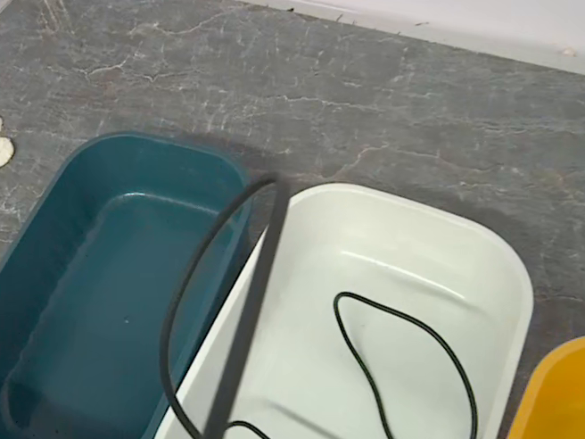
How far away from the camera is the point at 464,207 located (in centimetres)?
49.4

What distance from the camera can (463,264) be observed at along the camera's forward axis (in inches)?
16.70

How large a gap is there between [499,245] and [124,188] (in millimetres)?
293

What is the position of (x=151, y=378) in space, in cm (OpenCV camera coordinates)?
(-10.5, 10.8, 42.5)

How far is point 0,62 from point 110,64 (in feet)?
0.464

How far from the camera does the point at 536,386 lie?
0.350m

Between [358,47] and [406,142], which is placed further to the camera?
[358,47]

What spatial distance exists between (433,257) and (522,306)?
0.074m

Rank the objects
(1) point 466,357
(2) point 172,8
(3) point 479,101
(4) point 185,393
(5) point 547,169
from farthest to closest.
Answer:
(2) point 172,8, (3) point 479,101, (5) point 547,169, (1) point 466,357, (4) point 185,393

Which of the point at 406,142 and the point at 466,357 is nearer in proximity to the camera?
the point at 466,357

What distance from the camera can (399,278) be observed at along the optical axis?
0.454 meters

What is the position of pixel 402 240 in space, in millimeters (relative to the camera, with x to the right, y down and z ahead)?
(71, 13, 438)

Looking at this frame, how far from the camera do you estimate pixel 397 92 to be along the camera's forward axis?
56.5 cm

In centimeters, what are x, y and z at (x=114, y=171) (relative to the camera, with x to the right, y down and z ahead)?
(-15.4, -3.9, 49.3)

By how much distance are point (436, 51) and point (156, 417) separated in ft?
1.324

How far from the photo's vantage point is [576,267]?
0.462 m

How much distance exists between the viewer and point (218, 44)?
623mm

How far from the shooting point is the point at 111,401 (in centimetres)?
41.8

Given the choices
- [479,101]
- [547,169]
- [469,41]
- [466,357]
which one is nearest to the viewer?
[466,357]

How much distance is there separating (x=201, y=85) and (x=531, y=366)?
36.4 centimetres

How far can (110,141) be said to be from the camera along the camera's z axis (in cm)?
47.3

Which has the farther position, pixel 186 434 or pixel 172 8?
pixel 172 8

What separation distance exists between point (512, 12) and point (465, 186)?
17.9 centimetres
